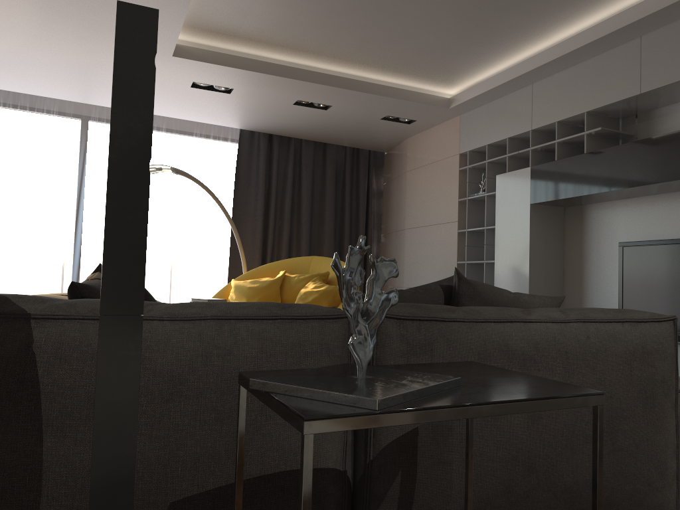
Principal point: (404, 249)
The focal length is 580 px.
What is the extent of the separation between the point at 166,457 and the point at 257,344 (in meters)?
0.33

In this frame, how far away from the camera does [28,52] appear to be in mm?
4632

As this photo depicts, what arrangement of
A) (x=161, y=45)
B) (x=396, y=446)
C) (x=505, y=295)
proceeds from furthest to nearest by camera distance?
(x=161, y=45), (x=505, y=295), (x=396, y=446)

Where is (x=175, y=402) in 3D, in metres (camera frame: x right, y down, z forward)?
(-0.54, 0.36, 1.39)

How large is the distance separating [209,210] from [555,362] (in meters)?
6.09

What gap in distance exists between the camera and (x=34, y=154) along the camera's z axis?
20.1ft

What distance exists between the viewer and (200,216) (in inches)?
279

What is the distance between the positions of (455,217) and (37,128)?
4485 millimetres

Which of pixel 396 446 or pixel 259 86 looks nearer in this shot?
pixel 396 446

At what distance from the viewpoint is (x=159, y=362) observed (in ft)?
4.59

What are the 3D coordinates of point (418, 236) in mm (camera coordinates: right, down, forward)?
(158, -151, 6711)

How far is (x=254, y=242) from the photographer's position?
23.0 ft

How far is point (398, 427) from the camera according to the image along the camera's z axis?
157cm

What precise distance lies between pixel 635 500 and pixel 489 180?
4055 millimetres

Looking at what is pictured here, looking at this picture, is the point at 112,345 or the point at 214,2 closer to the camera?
the point at 112,345

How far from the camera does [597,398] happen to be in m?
1.11

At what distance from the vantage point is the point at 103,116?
6.50 meters

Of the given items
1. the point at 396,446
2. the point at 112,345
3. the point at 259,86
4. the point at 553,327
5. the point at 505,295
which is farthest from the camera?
the point at 259,86

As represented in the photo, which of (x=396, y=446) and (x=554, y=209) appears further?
(x=554, y=209)

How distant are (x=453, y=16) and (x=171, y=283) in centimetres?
455

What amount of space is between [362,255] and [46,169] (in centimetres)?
629

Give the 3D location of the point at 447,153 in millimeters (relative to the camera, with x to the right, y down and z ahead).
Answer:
(466, -1023, 6215)

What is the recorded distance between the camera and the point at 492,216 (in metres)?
5.58
